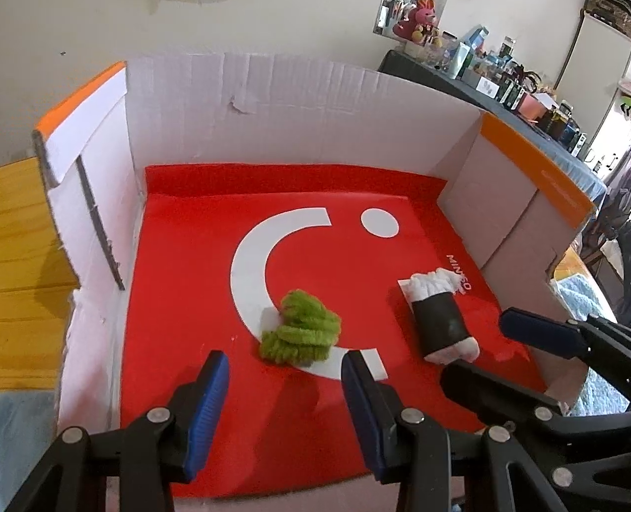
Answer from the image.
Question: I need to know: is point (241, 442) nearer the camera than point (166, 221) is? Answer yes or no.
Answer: yes

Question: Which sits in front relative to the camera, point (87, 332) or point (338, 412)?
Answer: Should be point (87, 332).

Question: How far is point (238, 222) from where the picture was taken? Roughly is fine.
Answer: Around 8 inches.

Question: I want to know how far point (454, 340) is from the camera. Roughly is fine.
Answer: That's 6 inches.

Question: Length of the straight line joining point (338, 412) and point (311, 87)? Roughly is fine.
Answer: Roughly 8 inches in a straight line.

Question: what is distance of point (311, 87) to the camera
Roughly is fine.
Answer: I'd estimate 7 inches.

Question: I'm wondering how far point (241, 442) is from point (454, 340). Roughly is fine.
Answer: I get 5 inches.

